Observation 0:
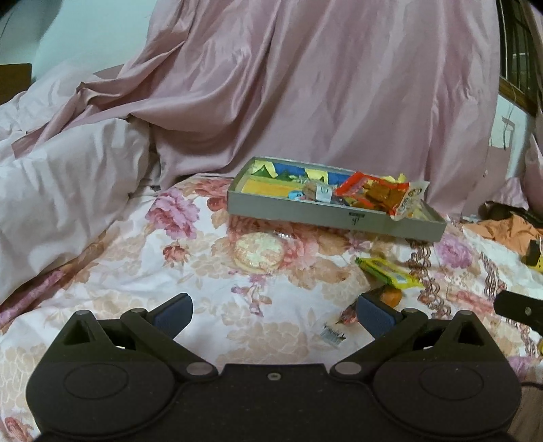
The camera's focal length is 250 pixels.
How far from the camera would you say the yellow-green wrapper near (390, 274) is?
0.315 metres
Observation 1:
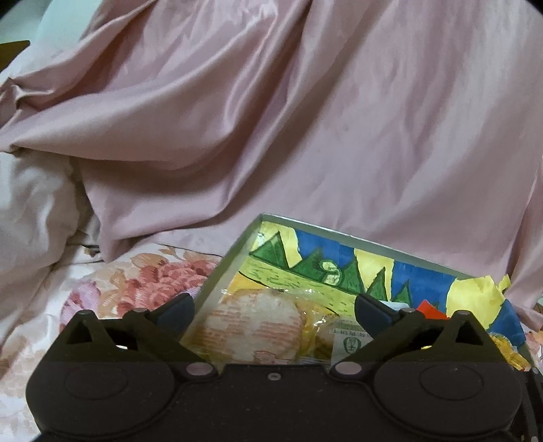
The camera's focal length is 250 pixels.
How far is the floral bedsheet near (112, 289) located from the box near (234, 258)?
0.125 metres
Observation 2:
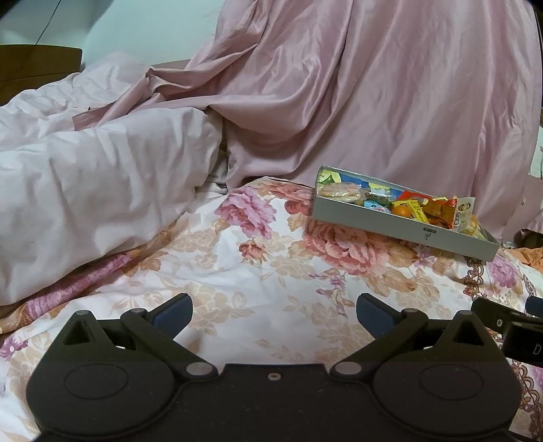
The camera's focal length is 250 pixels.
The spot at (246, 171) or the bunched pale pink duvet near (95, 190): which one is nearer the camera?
the bunched pale pink duvet near (95, 190)
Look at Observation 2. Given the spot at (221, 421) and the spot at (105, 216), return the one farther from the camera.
the spot at (105, 216)
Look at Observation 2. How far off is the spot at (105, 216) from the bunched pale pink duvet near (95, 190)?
0.032 metres
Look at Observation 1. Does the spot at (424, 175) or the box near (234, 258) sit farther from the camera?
the spot at (424, 175)
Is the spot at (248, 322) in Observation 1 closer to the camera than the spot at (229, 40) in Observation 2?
yes
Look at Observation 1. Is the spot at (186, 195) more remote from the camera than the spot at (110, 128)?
yes
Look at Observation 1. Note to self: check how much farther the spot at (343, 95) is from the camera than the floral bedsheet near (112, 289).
0.151 metres
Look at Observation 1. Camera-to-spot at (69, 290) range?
0.224 metres
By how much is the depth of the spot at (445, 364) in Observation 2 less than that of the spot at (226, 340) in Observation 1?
0.108 metres
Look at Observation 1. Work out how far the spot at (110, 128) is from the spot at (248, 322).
0.208 metres
